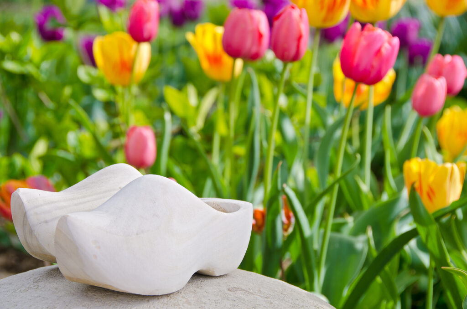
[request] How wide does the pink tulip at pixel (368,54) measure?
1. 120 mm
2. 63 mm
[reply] 2
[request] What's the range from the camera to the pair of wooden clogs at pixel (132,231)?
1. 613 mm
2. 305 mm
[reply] 1
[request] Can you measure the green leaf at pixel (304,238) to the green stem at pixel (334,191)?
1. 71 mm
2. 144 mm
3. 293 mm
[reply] 1
